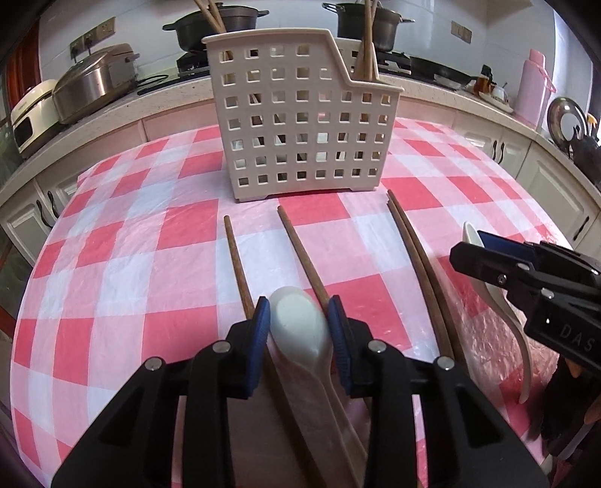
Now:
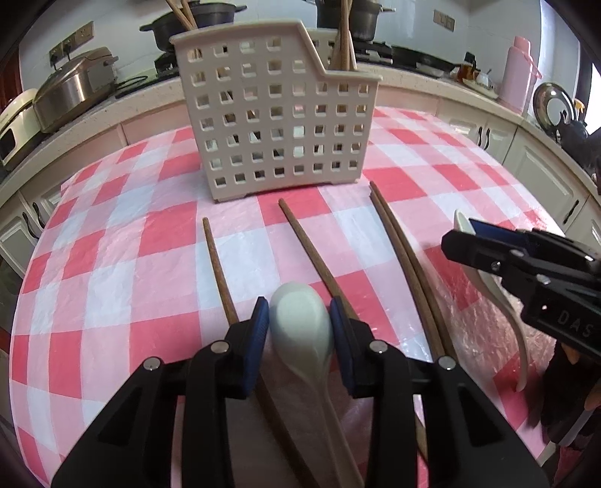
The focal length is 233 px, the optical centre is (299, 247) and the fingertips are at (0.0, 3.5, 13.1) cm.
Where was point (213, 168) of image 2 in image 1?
[238, 168]
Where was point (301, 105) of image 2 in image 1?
[326, 112]
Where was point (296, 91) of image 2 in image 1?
[322, 98]
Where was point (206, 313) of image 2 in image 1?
[224, 307]
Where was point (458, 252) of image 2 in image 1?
[465, 264]
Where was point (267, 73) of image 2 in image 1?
[295, 78]
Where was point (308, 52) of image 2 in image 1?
[335, 61]
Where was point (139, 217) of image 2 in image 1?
[159, 211]
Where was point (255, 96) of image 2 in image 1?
[283, 101]
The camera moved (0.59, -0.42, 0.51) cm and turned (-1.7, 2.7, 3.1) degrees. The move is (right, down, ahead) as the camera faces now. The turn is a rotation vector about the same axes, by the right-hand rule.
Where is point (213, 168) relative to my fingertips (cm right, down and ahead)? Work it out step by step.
Same point in image 1: (238, 168)
Lens distortion: small
Without the rotation = (238, 168) rotated by (1.7, -2.7, -3.1) degrees = (221, 163)
Disparity in x = 221 - 213 = 8 px, too small to triangulate
Depth ~ 17.0 cm
Right of the camera ~ -6.9 cm
Down from the camera ~ -6.3 cm
Offset = (right, down, depth) - fingertips = (-6.9, -6.3, 17.0) - (0.0, 3.5, 13.1) = (-6.9, -9.8, 3.9) cm
Between the fingers? no
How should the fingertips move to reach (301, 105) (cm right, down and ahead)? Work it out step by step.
Same point in image 1: (326, 112)
Lens distortion: too large to triangulate
Depth ~ 14.6 cm
Right of the camera ~ 0.1 cm
Down from the camera ~ -10.2 cm
Offset = (right, down, depth) - fingertips = (0.1, -10.2, 14.6) - (0.0, 3.5, 13.1) = (0.1, -13.7, 1.5) cm
Between the fingers? no
